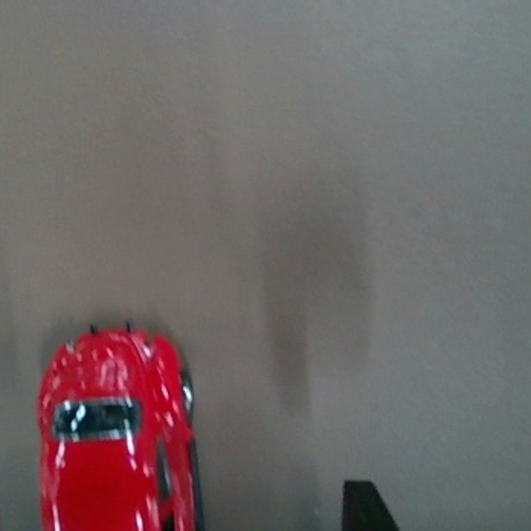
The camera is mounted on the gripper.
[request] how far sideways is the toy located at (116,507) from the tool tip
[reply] left by 1.4 centimetres
